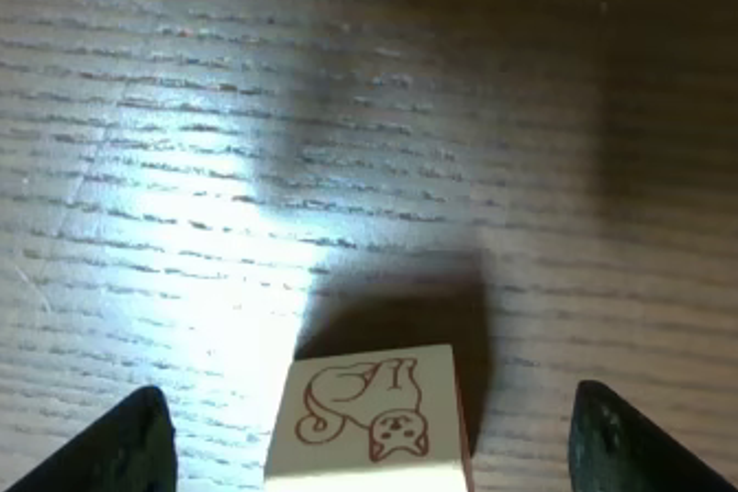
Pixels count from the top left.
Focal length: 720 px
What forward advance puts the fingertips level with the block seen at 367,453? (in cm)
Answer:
Counting only the direction the gripper points, the block seen at 367,453 is ahead of the jaw tips by 0.8 centimeters.
